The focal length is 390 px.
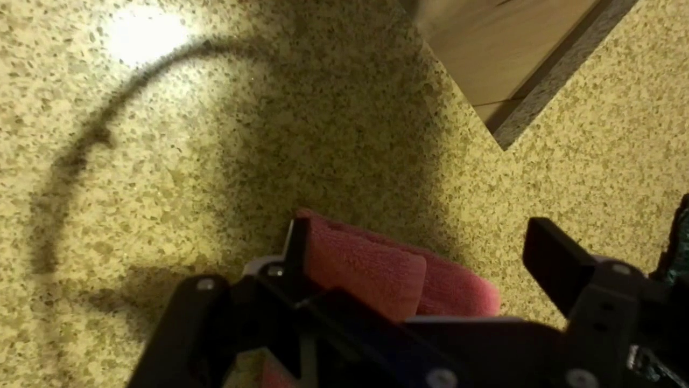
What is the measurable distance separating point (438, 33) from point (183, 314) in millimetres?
287

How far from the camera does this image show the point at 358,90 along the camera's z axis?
10.99 inches

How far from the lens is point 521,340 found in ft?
0.296

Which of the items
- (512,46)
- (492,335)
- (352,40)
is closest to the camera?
(492,335)

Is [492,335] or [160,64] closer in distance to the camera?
[492,335]

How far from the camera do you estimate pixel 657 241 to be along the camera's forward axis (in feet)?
1.356

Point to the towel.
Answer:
(371, 267)

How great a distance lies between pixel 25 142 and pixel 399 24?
0.243 metres

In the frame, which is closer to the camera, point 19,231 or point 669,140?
point 19,231

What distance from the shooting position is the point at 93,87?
8.68 inches

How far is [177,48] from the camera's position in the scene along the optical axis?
9.25 inches

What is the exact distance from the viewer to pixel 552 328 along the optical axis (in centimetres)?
9.5

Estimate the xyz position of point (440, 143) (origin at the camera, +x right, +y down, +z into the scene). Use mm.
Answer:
(72, -40, 307)

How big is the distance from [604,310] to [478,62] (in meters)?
0.272

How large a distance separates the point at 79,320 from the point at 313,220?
0.144 meters

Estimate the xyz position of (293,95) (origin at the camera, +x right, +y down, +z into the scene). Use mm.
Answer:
(-36, -66, 263)

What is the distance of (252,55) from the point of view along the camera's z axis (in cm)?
25.1

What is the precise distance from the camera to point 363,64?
279 millimetres
